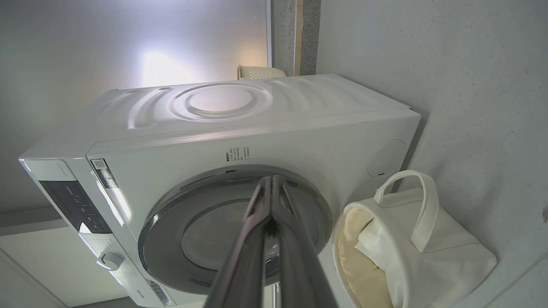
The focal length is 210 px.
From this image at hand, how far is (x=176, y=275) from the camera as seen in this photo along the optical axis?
555mm

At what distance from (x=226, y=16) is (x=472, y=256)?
1363 millimetres

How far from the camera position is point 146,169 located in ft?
1.321

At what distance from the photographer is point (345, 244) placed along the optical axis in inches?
24.64

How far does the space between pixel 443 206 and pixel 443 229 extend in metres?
0.111

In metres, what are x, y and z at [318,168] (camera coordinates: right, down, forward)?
(0.109, 0.035, 0.491)

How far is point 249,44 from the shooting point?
122.8cm

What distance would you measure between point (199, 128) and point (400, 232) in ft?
1.412

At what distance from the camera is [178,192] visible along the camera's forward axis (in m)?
0.414

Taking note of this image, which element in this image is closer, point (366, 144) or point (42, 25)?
point (366, 144)

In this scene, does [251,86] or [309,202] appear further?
[251,86]

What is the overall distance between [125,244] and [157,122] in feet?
1.049

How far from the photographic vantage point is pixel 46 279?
1445 mm

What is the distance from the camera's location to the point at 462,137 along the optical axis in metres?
0.418

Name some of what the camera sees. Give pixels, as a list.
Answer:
- door [205,222]

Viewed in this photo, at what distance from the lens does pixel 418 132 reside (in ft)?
1.709

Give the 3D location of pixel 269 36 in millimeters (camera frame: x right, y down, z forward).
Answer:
(-10, -657, 1163)

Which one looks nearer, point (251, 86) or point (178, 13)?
point (251, 86)
